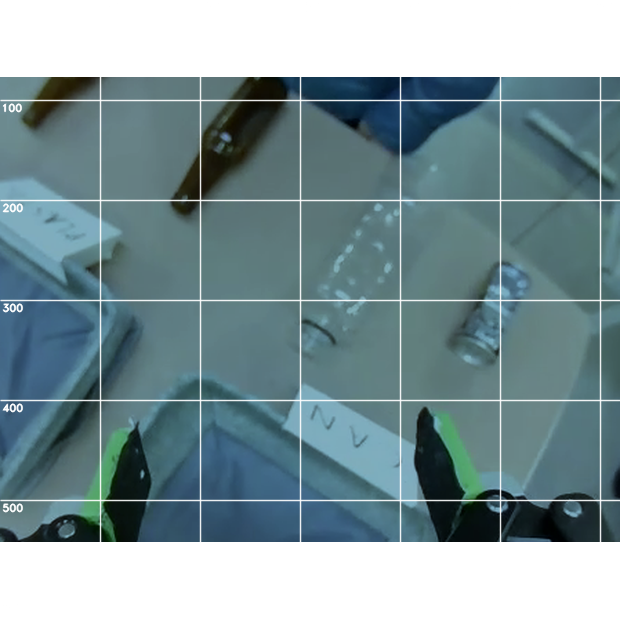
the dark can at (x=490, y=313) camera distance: 51.0 centimetres
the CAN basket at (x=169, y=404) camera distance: 38.4 centimetres
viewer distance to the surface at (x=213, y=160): 49.6 centimetres
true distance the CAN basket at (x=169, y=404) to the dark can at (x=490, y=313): 33.5 centimetres
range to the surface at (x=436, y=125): 60.3 centimetres
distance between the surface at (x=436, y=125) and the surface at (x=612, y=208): 164.4 centimetres
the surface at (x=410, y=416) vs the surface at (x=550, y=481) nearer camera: the surface at (x=410, y=416)
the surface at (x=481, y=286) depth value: 56.5 centimetres
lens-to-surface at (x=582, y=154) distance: 175.7 centimetres
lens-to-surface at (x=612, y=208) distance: 181.1 centimetres
